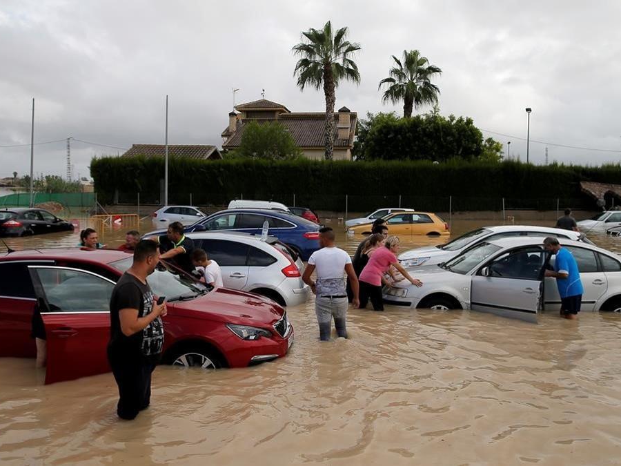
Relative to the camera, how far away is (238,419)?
17.7 feet

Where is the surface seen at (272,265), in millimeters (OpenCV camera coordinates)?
(-635, 536, 9963)

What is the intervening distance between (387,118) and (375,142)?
1240 cm

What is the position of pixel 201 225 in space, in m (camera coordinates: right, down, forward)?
(-2.86, -0.20, 15.70)

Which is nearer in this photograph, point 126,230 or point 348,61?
point 126,230

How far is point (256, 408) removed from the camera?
5648 millimetres

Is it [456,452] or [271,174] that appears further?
[271,174]

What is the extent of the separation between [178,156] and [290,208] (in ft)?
55.6

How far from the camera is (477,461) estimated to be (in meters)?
4.61

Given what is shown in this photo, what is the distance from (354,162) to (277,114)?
21.3 metres

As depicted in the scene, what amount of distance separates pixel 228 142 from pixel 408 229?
114 ft

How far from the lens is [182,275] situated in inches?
299

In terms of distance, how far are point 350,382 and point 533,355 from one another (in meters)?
2.67

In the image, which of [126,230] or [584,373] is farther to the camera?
[126,230]

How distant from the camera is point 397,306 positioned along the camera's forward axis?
995 cm

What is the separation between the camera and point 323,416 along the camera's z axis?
5490 mm

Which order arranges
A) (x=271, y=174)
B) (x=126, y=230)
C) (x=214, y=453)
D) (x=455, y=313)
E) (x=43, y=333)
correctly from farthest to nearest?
(x=271, y=174), (x=126, y=230), (x=455, y=313), (x=43, y=333), (x=214, y=453)

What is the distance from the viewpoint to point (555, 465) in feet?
15.0

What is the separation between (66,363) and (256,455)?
2328 millimetres

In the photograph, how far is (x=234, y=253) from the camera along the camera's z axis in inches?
398

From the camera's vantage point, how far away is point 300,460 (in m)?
4.58

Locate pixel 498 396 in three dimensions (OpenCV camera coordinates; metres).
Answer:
(1.88, 1.63, 6.08)

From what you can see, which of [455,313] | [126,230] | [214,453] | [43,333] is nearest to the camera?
[214,453]
